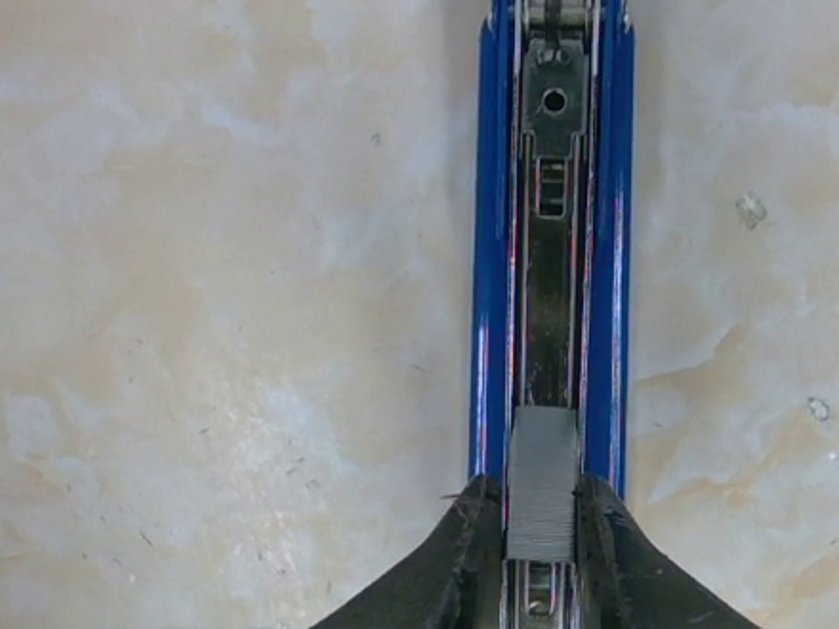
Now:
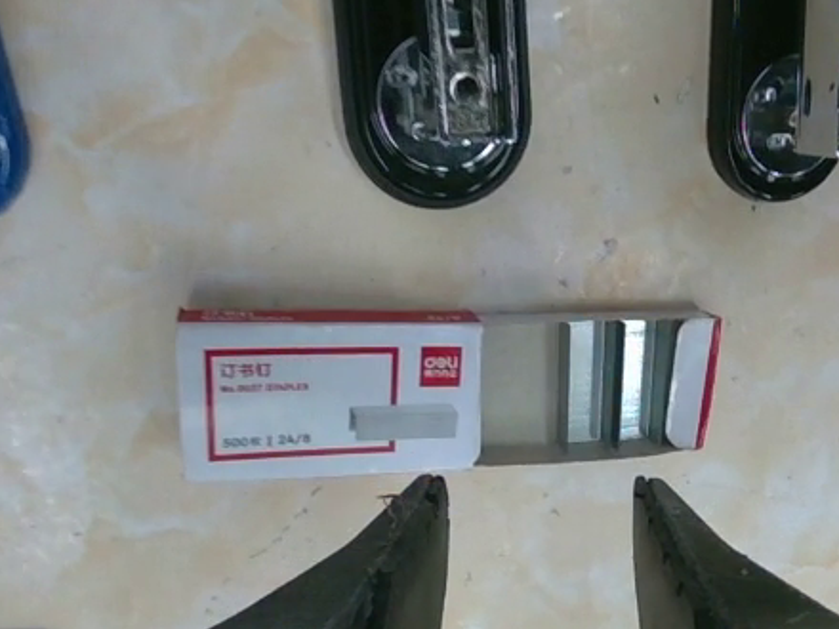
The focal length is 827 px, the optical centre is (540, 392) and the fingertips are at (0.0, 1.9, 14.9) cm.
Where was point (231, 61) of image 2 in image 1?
[801, 577]
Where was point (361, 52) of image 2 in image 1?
out of view
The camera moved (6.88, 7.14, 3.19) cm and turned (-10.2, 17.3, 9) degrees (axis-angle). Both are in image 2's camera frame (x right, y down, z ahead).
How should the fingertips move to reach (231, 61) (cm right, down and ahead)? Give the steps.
In image 1: (801, 577)
Lens distortion: small
With the camera's turn undone = (801, 577) rotated by (10.2, -17.3, -9) degrees = (554, 400)
Shift in y = 400 − 61 = 339 px
Pixels from centre = 400 − 392 = 8 px
Depth = (focal length × move down − pixels from centre × move ahead) / shift = (827 × 7.14 − 8 × 3.19) / 339 = (5904.78 − 25.52) / 339 = 5879.26 / 339 = 17.3 cm
Right of the camera = (x − centre x) × depth / focal length = (231 − 540) × 17.3 / 827 = -6.5 cm
Down from the camera = (y − centre y) × depth / focal length = (61 − 392) × 17.3 / 827 = -6.9 cm
From the fingertips = (right, down, depth) − fingertips = (-6.5, -6.9, 17.3) − (0.0, 1.9, 14.9) = (-6.5, -8.8, 2.4) cm
Would closing now pinch that exact spot? no
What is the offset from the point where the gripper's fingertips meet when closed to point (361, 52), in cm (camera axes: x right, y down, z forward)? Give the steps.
In image 1: out of view, so can't triangulate
Depth ≈ 17.1 cm
Right of the camera = (x − centre x) × depth / focal length = (361 − 540) × 17.1 / 827 = -3.7 cm
Down from the camera = (y − centre y) × depth / focal length = (52 − 392) × 17.1 / 827 = -7.0 cm
From the fingertips = (right, down, depth) − fingertips = (-3.7, -7.0, 17.1) − (0.0, 1.9, 14.9) = (-3.7, -8.9, 2.2) cm
Would closing now pinch that exact spot? no
